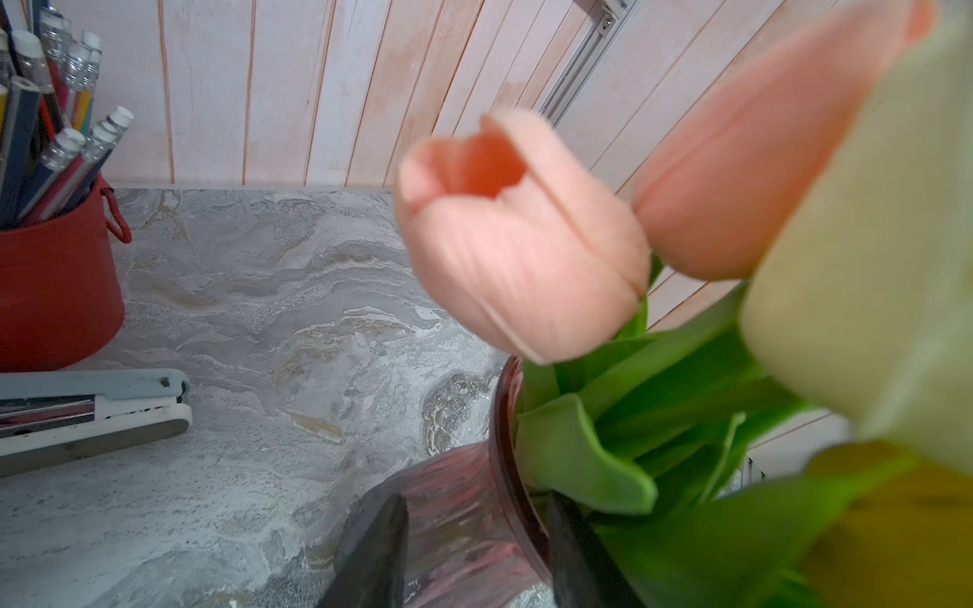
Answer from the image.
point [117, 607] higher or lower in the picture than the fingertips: lower
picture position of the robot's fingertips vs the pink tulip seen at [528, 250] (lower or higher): lower
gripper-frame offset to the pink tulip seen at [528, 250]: right: 0.3 in, up: 2.8 in, back: 0.4 in
